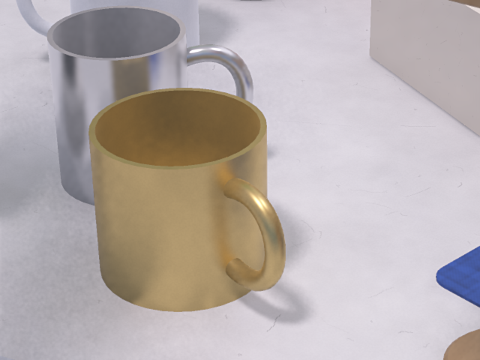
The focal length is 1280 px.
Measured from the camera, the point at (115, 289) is 63.2 cm away.
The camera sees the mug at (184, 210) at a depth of 59.2 cm.
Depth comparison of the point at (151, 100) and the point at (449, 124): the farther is the point at (449, 124).
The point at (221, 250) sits 60.9 cm from the camera.
